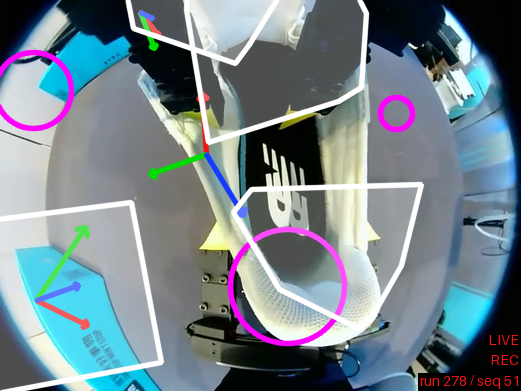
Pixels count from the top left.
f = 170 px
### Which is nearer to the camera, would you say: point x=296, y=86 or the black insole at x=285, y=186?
Point x=296, y=86.

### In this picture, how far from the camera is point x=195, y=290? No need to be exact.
0.15 metres.

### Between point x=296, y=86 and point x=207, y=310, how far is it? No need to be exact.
0.14 metres.

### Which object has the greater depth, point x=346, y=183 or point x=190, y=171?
Point x=190, y=171.

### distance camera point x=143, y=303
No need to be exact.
0.16 metres.

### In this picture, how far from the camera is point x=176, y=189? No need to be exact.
0.16 metres.

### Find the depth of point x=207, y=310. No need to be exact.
0.09 metres.

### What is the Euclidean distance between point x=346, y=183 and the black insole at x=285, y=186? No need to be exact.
0.04 metres.

